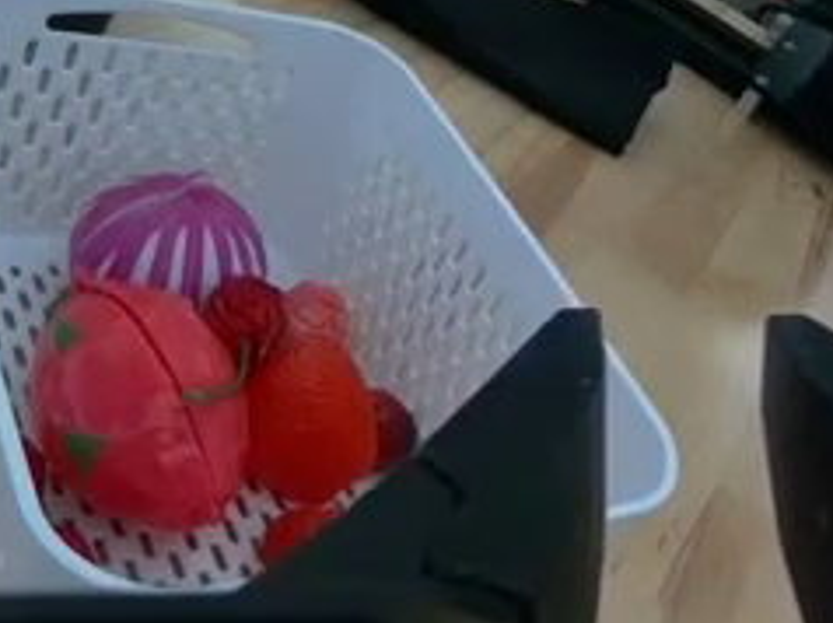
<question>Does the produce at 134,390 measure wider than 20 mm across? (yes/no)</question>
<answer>yes</answer>
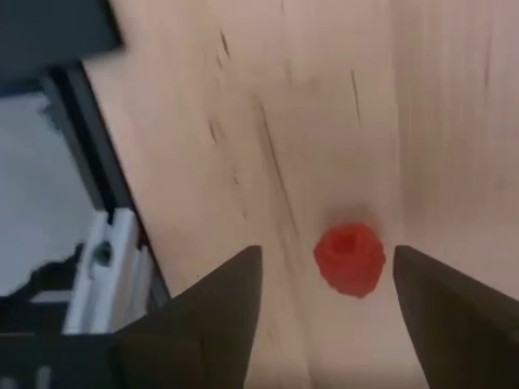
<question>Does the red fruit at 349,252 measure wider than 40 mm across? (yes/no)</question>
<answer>no</answer>
